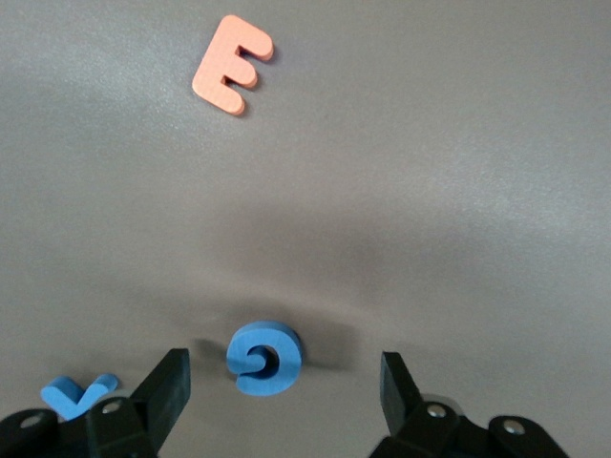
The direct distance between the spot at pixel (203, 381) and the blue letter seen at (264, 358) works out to 32 mm.
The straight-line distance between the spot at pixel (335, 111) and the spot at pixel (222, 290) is 88 mm.
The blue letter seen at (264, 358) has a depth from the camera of 159 mm.
